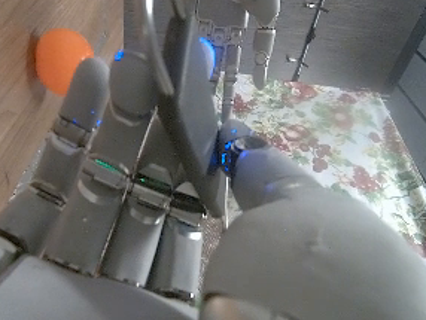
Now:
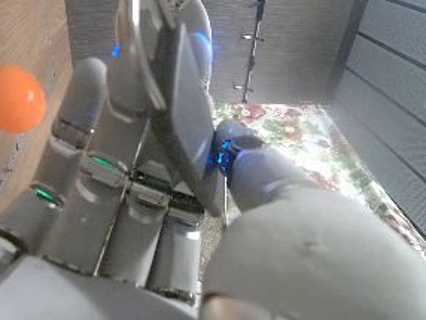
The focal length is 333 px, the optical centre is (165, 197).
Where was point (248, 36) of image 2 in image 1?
[311, 5]
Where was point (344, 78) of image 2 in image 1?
[412, 64]
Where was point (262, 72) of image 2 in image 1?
[321, 46]
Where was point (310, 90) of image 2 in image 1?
[371, 74]
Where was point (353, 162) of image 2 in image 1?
[404, 162]
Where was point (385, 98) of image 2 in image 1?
out of view
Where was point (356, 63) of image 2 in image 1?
out of view
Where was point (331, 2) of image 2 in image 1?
out of view
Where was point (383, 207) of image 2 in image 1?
out of view
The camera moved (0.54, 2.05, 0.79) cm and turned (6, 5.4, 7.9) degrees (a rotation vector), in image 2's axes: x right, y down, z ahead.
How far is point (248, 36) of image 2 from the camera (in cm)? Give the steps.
Same point in image 1: (311, 5)
Lens distortion: small, but non-square pixels can throw off triangulation
Depth: about 196.8 cm
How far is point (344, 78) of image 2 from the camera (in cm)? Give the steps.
Same point in image 1: (412, 64)
Lens distortion: small, but non-square pixels can throw off triangulation
Depth: about 210.7 cm
